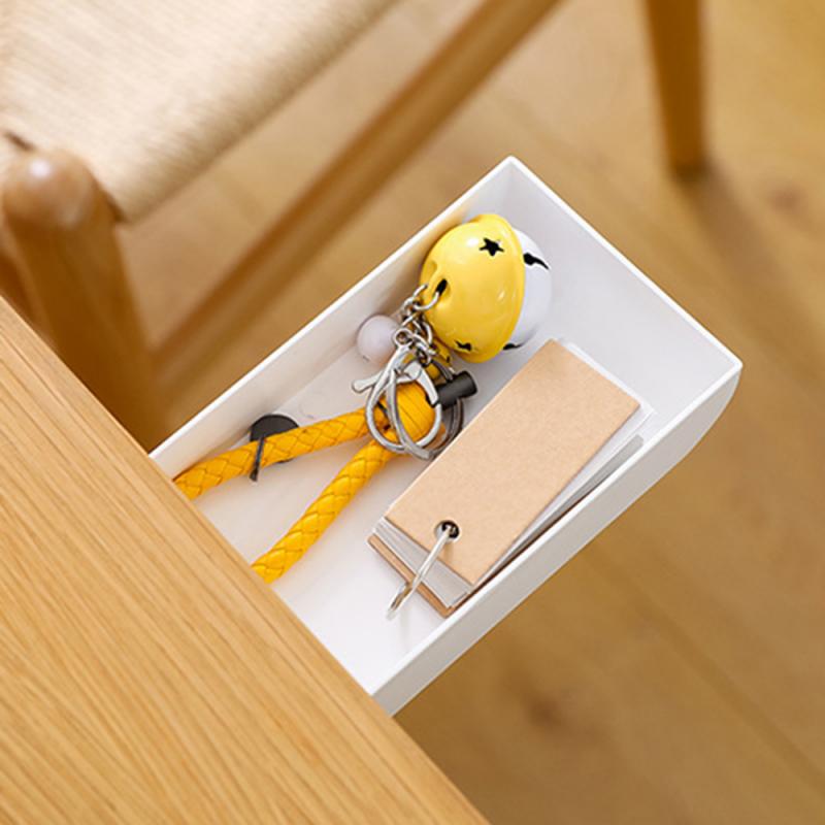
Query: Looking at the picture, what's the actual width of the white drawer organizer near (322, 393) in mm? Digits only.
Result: 126
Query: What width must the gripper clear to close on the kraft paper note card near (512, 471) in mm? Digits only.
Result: 44
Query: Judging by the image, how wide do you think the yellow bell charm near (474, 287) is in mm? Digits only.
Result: 52
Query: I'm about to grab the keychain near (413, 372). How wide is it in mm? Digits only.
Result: 50
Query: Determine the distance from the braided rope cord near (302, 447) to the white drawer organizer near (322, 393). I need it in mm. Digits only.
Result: 39
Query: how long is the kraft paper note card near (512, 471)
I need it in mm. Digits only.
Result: 99
